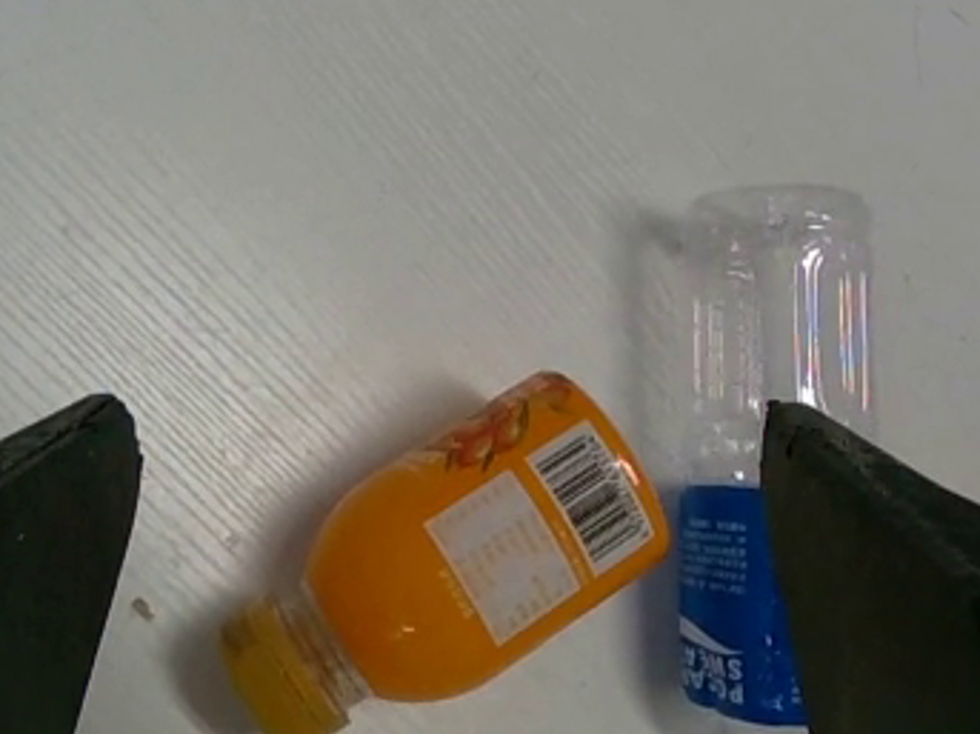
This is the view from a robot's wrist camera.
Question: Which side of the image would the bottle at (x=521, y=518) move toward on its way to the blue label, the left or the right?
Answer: right

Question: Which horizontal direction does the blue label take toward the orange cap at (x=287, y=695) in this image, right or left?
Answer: left

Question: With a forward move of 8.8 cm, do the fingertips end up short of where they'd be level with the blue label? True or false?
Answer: False

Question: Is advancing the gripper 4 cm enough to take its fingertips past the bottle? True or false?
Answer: False

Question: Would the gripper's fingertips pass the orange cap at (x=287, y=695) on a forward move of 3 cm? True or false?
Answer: True

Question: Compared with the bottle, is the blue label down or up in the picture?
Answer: down

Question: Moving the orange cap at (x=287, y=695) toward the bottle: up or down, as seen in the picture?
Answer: up

